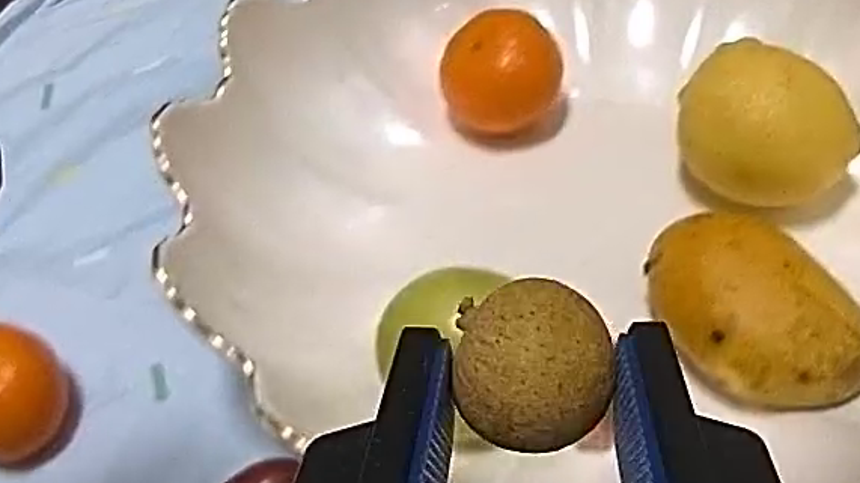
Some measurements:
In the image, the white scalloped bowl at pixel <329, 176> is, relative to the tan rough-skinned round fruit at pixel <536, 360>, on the left.
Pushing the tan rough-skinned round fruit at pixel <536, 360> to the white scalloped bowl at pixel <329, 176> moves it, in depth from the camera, farther
